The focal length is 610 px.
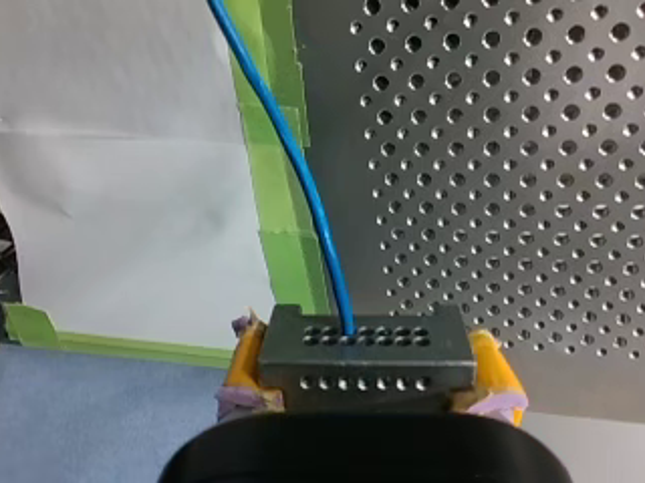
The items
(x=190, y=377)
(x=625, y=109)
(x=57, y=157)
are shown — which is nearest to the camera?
(x=625, y=109)

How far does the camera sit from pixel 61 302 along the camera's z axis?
0.559 metres

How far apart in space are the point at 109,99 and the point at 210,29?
103 millimetres

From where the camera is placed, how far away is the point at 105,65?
403mm

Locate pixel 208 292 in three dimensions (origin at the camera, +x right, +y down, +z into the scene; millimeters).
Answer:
(-90, 41, 484)

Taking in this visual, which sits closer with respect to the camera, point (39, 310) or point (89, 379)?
point (39, 310)

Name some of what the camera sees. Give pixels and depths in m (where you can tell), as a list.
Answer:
- blue cable (303, 172)
- perforated table (583, 202): 0.340 m
- green tape (283, 216): 0.413 m
- dark connector (363, 357)

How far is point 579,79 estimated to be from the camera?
0.998ft

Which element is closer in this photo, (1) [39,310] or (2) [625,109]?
(2) [625,109]

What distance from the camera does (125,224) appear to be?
0.475 m

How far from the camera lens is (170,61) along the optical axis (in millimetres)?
378

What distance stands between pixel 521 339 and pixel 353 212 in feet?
0.481

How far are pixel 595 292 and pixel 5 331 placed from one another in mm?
538

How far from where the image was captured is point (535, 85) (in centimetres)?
31.2

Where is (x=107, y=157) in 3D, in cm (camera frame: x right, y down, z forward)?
(-15.3, -6.0, 44.7)

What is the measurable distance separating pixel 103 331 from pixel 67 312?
0.037 meters

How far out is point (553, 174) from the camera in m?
0.336

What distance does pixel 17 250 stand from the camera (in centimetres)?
55.8
